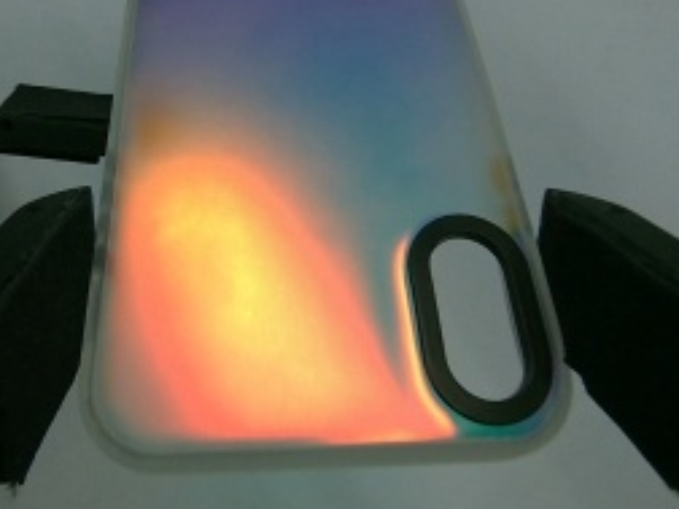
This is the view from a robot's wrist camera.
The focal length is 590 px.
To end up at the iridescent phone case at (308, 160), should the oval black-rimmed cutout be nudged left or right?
Left.
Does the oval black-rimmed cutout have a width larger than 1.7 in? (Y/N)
N.
